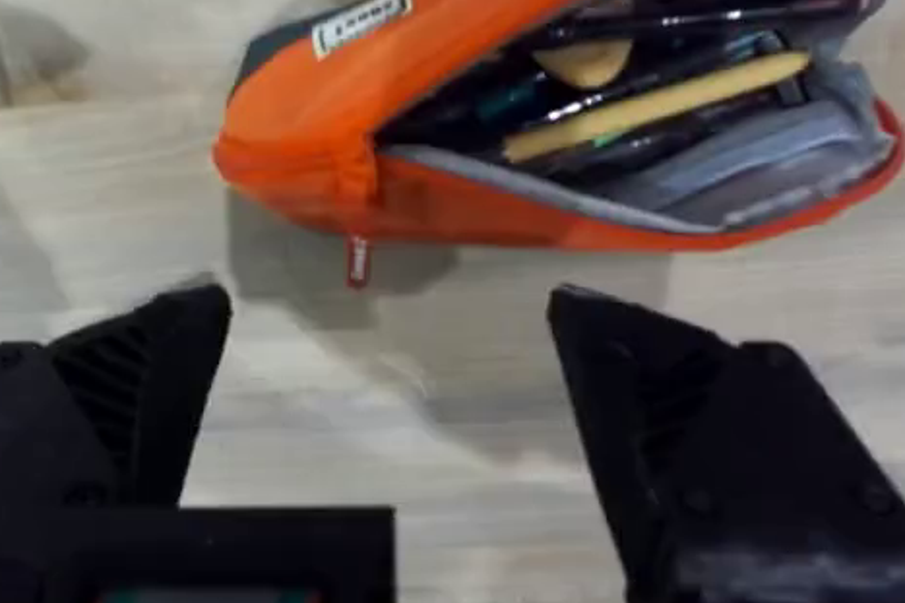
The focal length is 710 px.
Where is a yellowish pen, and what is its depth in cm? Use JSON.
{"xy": [655, 105], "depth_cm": 24.8}
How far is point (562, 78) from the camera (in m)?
0.246
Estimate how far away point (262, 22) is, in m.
0.287
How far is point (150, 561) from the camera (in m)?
0.111
